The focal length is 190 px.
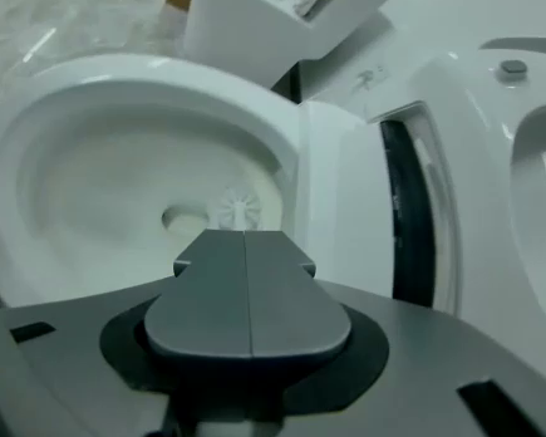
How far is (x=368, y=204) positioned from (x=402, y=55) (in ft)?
1.769

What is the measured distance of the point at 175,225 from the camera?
0.369 metres

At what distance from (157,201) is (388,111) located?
0.408 metres

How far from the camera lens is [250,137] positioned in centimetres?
28.9

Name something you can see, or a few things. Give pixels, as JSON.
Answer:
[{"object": "bristles", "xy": [237, 209]}]

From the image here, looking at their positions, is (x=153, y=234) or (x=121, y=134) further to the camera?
(x=153, y=234)

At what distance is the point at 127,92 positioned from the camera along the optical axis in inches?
5.91

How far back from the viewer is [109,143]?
204mm

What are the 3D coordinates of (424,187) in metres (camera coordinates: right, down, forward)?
(0.170, -0.028, 0.185)

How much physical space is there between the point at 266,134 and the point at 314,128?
0.070m

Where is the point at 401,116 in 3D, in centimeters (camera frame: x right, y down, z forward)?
(17.5, -12.7, 20.9)

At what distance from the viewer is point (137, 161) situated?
0.827ft

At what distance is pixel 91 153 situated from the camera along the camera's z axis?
0.628ft

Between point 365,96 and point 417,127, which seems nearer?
point 417,127

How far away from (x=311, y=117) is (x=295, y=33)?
1.598 feet

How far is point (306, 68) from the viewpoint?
2.488 ft

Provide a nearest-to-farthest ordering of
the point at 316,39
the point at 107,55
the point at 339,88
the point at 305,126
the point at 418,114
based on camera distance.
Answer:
the point at 107,55 → the point at 418,114 → the point at 305,126 → the point at 316,39 → the point at 339,88

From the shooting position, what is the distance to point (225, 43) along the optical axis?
0.496m
